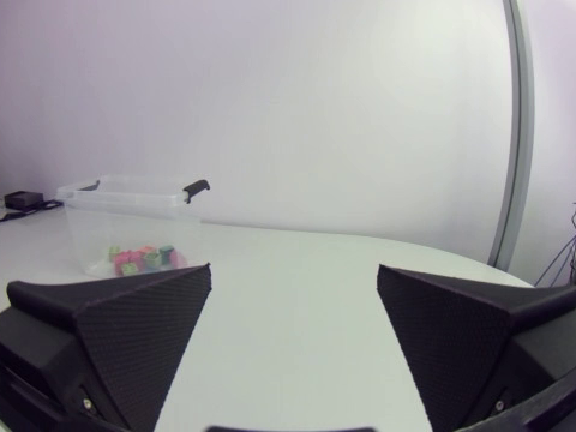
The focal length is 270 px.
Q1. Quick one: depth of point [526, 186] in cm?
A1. about 50.1 cm

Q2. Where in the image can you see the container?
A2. [131, 225]

